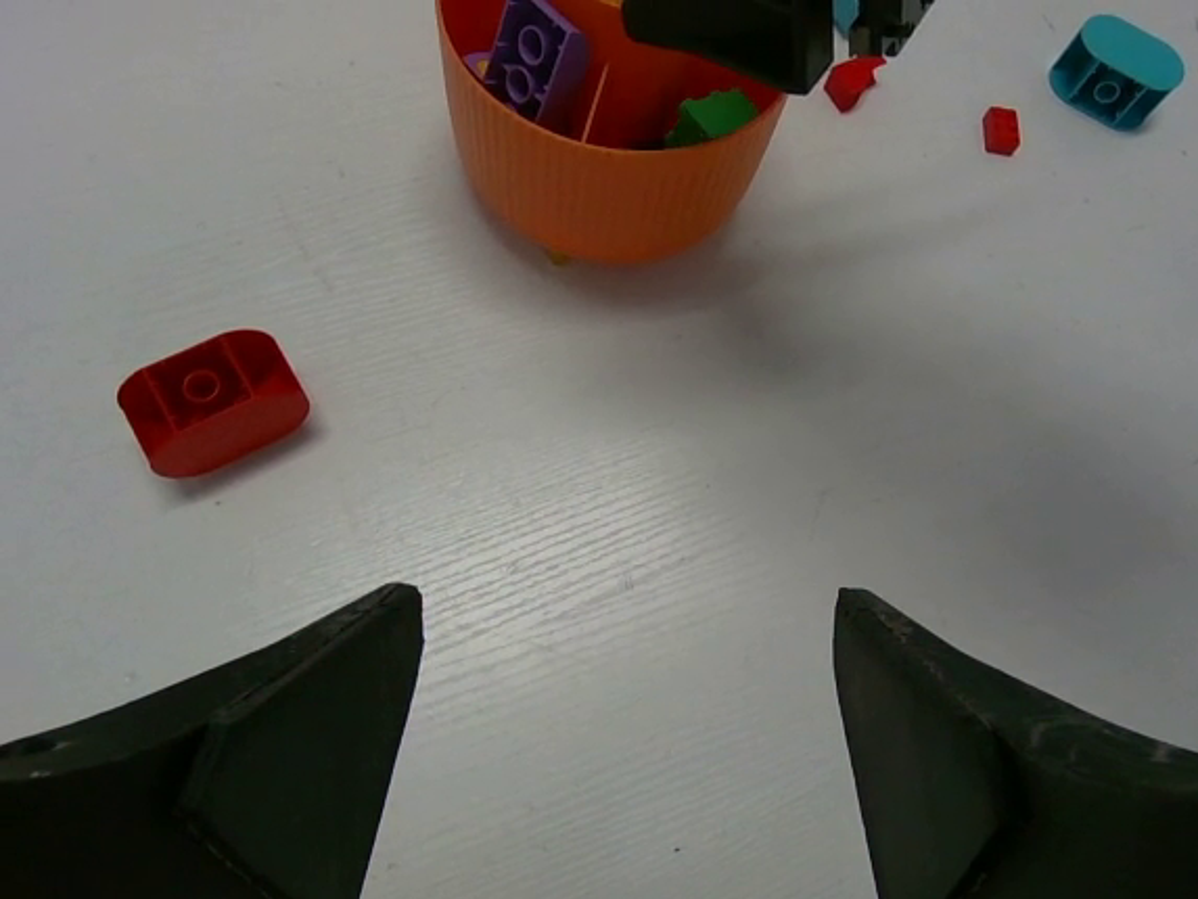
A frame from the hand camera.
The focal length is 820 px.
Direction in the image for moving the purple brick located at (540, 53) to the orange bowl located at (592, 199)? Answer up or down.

down

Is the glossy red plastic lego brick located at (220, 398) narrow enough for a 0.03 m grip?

No.

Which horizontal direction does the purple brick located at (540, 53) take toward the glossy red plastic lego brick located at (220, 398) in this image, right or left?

left

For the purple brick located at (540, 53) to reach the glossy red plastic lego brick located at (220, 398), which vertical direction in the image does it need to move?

down

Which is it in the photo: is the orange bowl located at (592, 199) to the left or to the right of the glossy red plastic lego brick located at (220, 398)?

right

